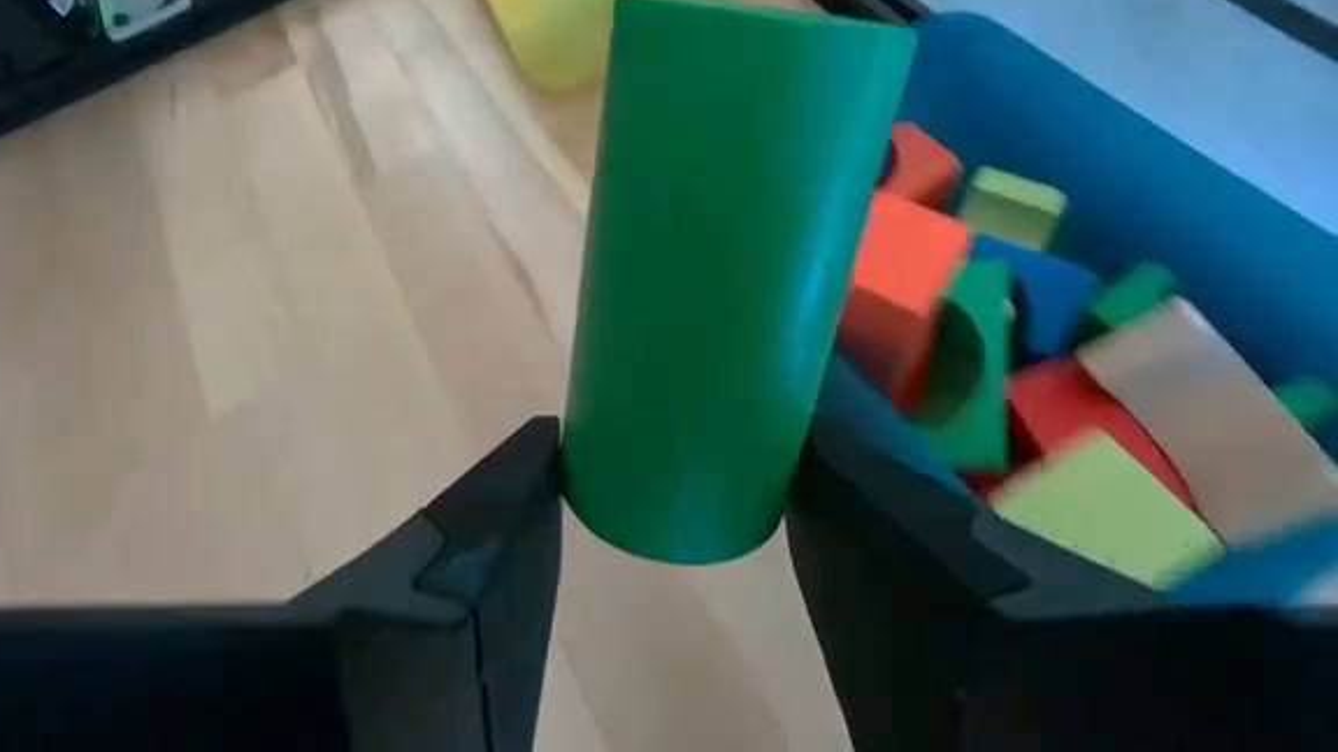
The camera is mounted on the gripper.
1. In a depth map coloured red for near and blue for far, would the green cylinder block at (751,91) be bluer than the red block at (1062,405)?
no
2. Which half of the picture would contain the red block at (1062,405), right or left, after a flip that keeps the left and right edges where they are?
right
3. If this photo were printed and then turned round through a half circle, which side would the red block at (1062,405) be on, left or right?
left
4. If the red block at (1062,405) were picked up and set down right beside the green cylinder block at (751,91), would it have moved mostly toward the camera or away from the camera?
toward the camera
